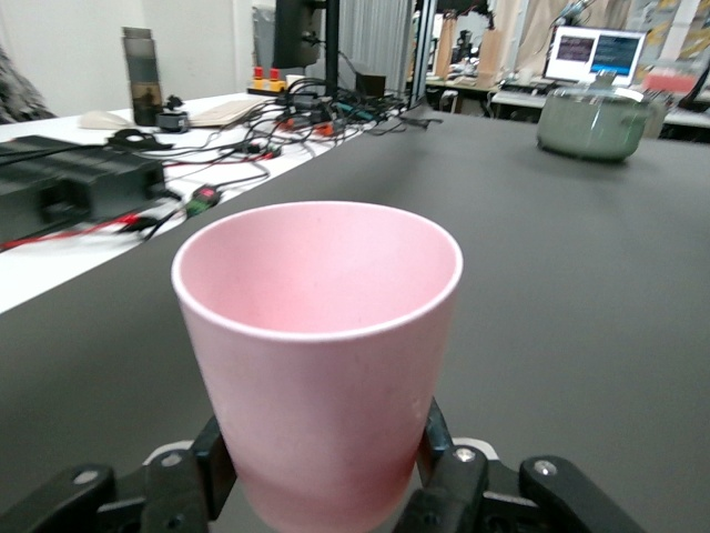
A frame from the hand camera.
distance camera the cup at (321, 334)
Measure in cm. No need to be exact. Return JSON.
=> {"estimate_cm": 8}
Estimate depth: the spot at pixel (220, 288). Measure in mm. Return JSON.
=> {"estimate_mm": 123}
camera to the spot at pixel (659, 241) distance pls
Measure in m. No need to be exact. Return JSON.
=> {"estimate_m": 0.60}
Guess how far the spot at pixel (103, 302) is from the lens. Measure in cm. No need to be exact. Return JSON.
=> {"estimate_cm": 37}
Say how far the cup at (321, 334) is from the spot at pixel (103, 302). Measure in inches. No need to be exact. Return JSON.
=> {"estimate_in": 14}
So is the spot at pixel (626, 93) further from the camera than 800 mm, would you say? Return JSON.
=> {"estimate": true}
